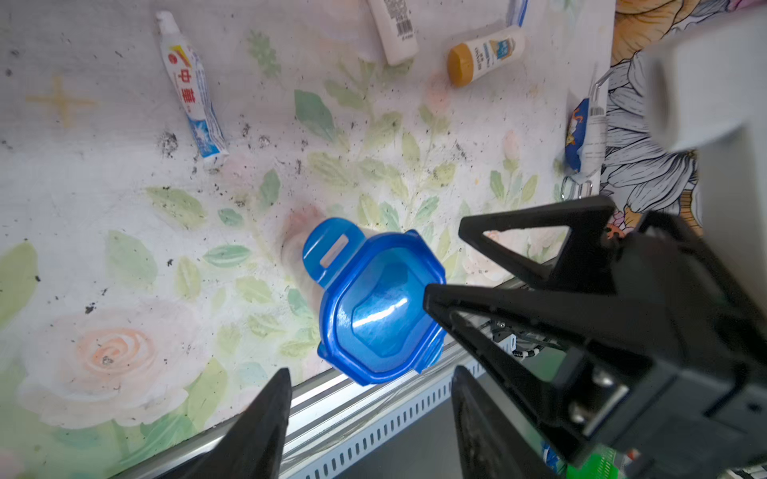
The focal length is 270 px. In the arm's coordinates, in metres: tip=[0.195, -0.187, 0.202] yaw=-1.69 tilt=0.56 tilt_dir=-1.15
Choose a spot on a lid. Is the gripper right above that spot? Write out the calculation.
Lid: pixel (382, 338)
Spot straight below the gripper: (326, 315)
Gap right in the picture ~ 0.033 m
Gap up in the picture ~ -0.021 m
Picture right, in the arm's axes = (cos(yaw), sin(yaw)) = (cos(-1.69), sin(-1.69)) = (-0.119, -0.993)
Picture up, in the arm's axes = (-sin(yaw), cos(yaw)) = (0.993, -0.119)
Move = gap right * picture right + gap up * picture up = 0.033 * (-0.119, -0.993) + (-0.021) * (0.993, -0.119) = (-0.025, -0.030) m
New position = tip + move = (0.195, -0.187) + (-0.025, -0.030) = (0.170, -0.217) m
Distance to move = sqrt((-0.025)**2 + (-0.030)**2) = 0.039 m
Lined up (within 0.02 m)? 0.039 >= 0.02, so no
